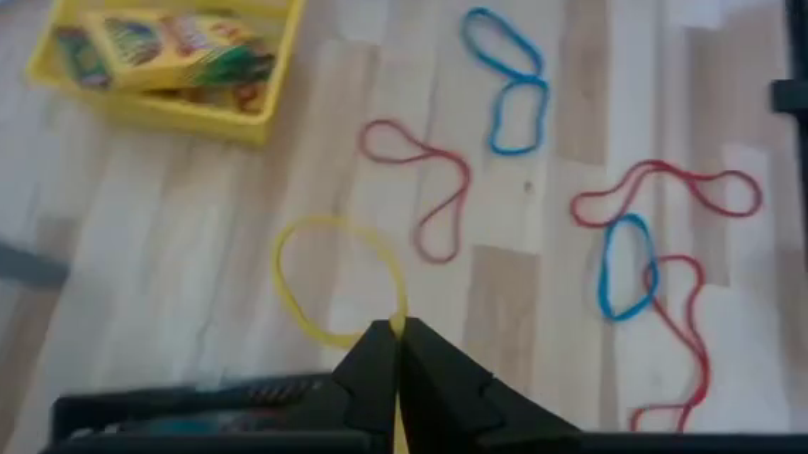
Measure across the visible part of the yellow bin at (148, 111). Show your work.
Physical size ≈ 15.5 cm
Edge pixels: (42, 31), (285, 73)
Size in the image = sqrt((285 - 42)^2 + (73 - 31)^2) = 247 px
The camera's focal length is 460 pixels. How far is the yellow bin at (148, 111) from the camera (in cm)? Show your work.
Depth = focal length * physical size / size in the image = 460 * 15.5 / 247 = 28.9 cm
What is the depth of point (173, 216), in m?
0.314
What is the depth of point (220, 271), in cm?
30.5
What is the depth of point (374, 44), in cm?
35.4
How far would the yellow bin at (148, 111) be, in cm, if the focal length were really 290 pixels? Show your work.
Depth = focal length * physical size / size in the image = 290 * 15.5 / 247 = 18.2 cm
